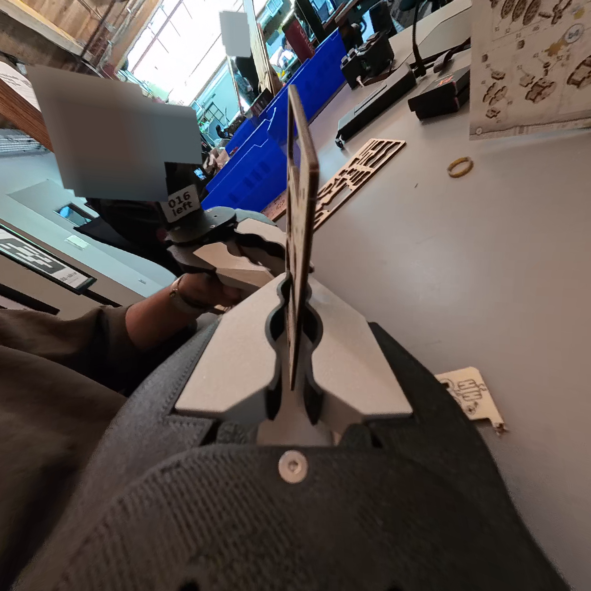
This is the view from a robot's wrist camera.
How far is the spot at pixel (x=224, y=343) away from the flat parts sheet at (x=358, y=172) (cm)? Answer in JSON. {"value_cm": 32.7}
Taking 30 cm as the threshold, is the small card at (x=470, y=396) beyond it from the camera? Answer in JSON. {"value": false}
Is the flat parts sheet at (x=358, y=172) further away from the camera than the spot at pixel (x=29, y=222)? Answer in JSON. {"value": false}
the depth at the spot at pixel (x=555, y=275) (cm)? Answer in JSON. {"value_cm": 12.5}
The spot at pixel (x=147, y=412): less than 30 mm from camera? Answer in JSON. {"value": false}
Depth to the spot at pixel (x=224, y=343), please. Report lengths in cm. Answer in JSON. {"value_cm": 8.4}
